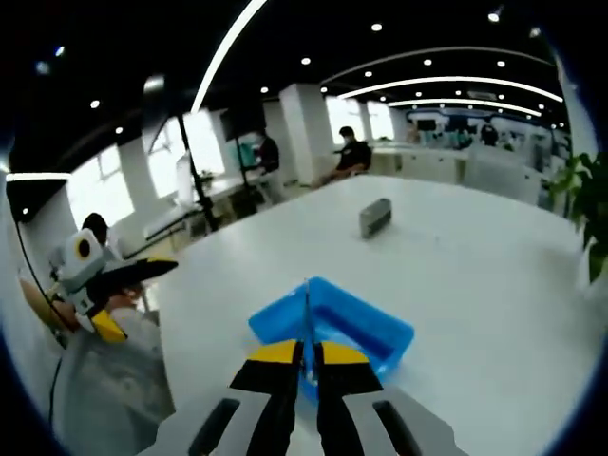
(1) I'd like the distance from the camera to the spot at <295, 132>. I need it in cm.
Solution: 365.1 centimeters.
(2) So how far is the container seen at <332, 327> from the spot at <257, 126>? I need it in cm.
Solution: 183.7 centimeters.
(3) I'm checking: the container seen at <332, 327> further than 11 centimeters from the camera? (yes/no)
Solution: Yes.
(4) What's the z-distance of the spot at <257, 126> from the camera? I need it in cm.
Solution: 158.5 centimeters.
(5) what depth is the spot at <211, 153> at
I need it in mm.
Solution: 3524 millimeters.
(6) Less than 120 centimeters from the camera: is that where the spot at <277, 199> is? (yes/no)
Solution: No.
